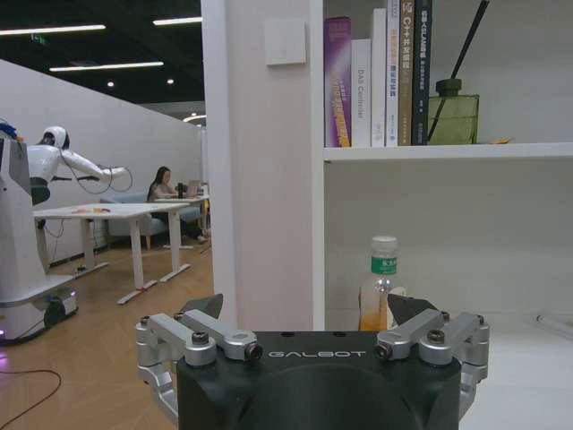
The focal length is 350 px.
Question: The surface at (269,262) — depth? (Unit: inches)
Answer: ~32.1 inches

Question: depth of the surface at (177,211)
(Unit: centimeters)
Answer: ~398.5 centimeters

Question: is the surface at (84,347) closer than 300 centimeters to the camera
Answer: yep

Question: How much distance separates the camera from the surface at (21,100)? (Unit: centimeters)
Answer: ~369.5 centimeters

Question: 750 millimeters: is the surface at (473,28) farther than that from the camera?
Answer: nope

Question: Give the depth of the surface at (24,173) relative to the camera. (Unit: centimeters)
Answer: ~229.3 centimeters

